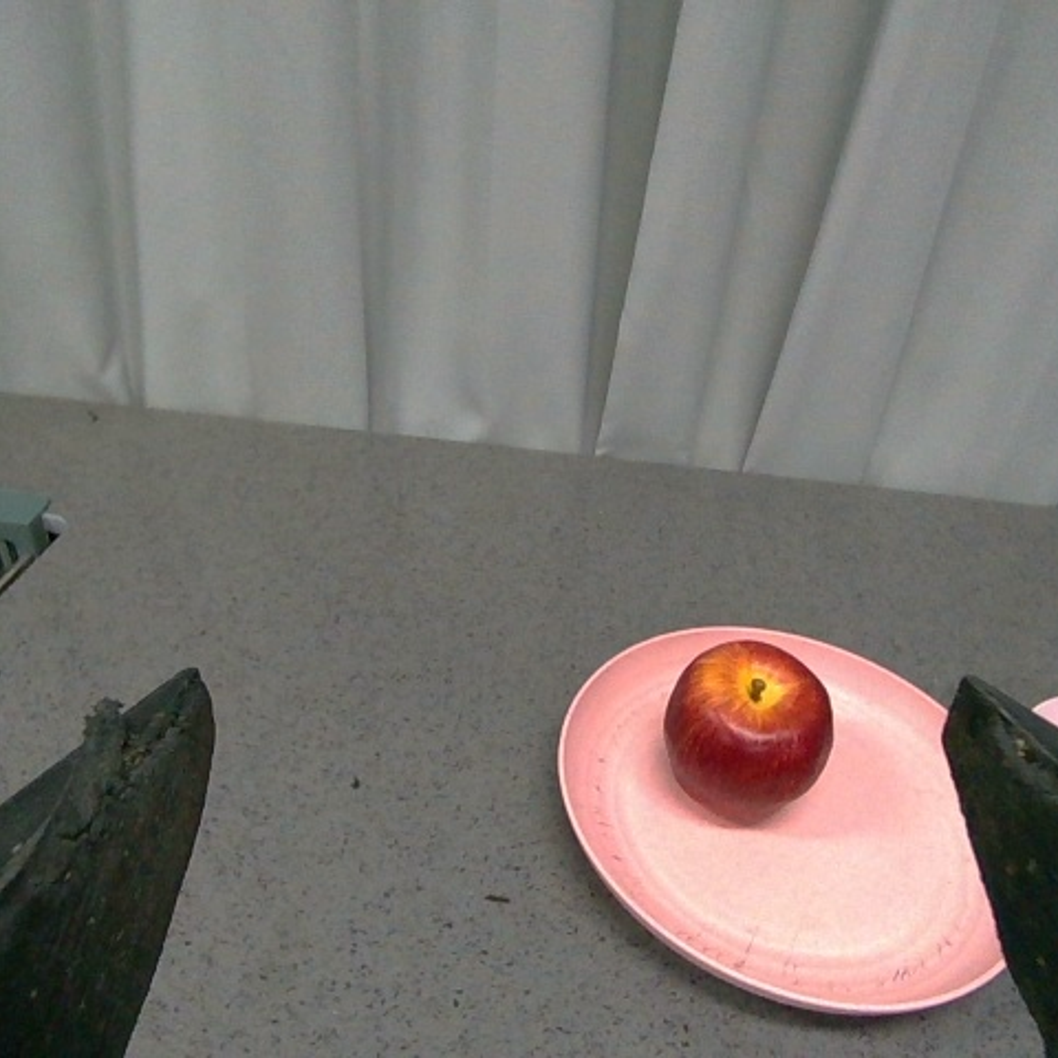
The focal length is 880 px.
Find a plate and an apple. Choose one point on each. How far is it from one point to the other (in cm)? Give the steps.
Plate: pixel (840, 904), depth: about 40.1 cm
Apple: pixel (748, 721), depth: about 40.4 cm
Difference in the image plane: about 9.4 cm
Depth difference = 40.4 - 40.1 = 0.3 cm
Straight-line distance = sqrt(difference in the image plane^2 + depth difference^2) = sqrt(9.4^2 + 0.3^2) = 9.4 cm
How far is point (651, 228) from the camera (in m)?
0.639
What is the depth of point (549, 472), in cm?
73.3
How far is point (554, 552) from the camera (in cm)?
63.5
